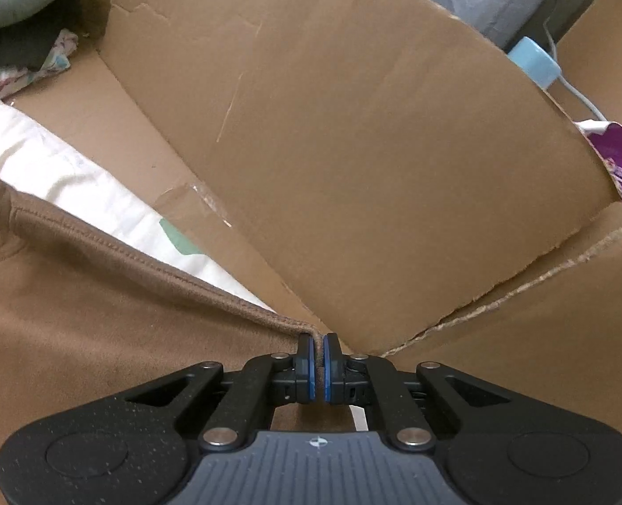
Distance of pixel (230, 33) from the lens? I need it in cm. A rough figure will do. Somewhere near 19 cm.
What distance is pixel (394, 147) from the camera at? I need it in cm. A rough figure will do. Roughly 15 cm from the viewpoint.
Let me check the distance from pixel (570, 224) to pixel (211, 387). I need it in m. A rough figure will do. That's roughly 0.15 m.
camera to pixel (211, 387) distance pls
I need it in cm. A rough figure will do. Roughly 8 cm.
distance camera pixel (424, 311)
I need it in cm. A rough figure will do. 18 cm.
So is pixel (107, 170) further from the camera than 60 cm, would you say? No.
